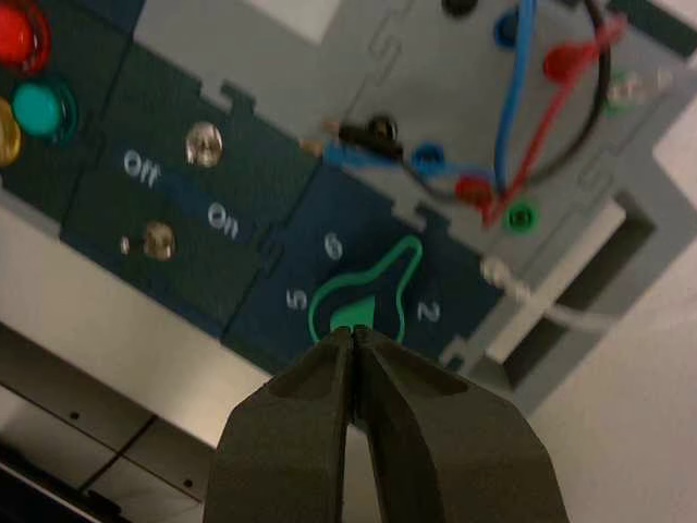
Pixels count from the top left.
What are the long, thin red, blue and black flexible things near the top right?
Wires or cables
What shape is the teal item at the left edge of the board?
It is round.
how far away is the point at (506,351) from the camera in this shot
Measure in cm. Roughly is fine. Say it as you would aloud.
Twenty-four centimetres.
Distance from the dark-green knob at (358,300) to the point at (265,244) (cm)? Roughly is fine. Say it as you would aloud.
Five centimetres.
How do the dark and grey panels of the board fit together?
They join at interlocking edges, like puzzle pieces.
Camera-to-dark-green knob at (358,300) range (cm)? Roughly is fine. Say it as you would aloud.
Twenty-one centimetres.
